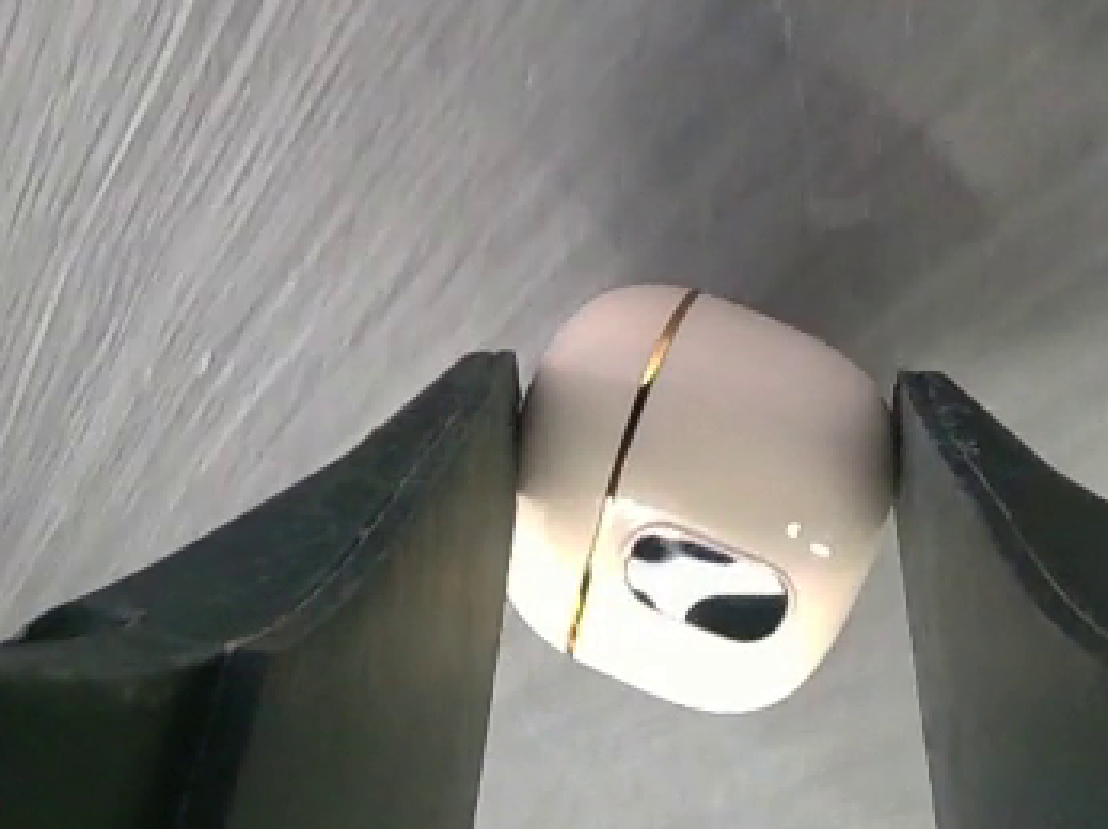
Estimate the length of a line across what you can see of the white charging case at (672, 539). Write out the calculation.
True size ~ 4.8 cm
Edges: (614, 677), (767, 318)
Size in the image = sqrt((767 - 614)**2 + (677 - 318)**2) = 390 px
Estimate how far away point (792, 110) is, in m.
0.148
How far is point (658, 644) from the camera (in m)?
0.145
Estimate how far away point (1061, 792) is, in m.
0.073
